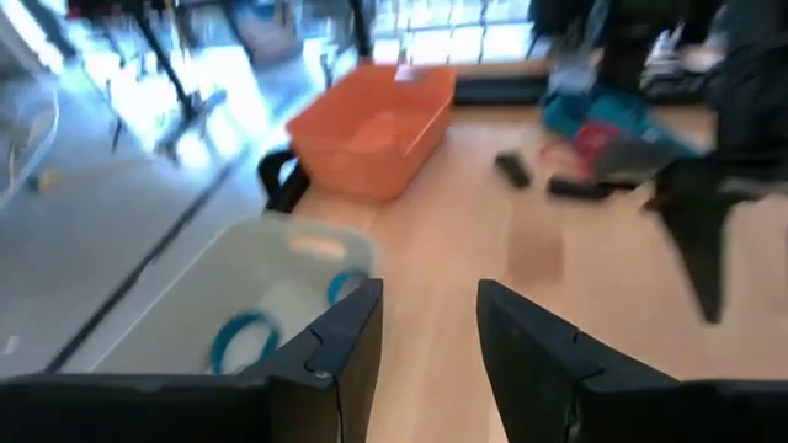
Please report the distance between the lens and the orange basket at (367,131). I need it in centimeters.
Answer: 54.9
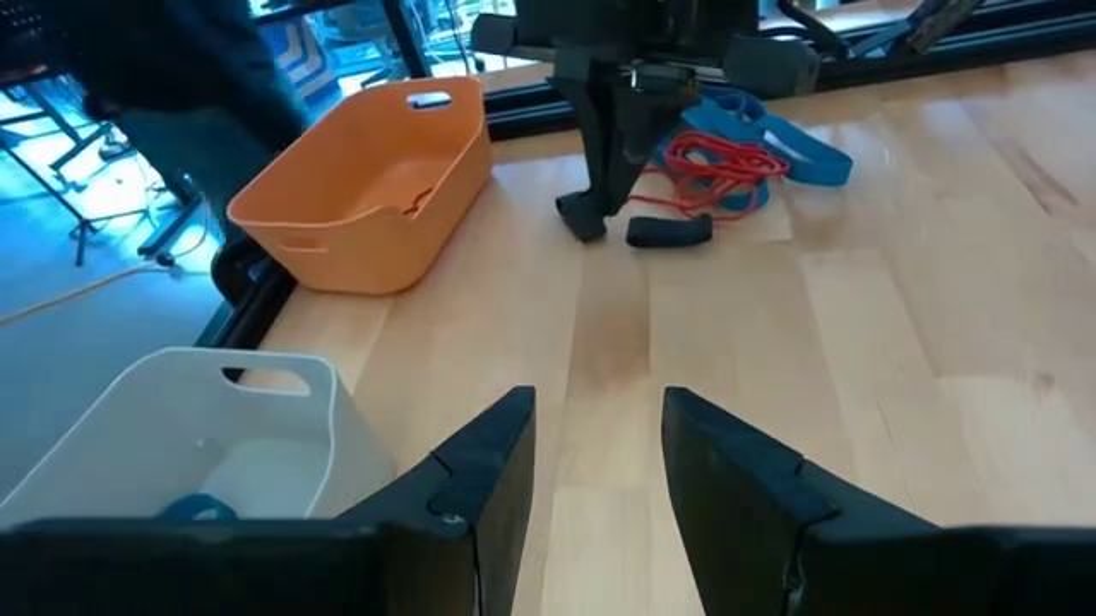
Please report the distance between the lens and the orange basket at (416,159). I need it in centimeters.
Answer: 53.2
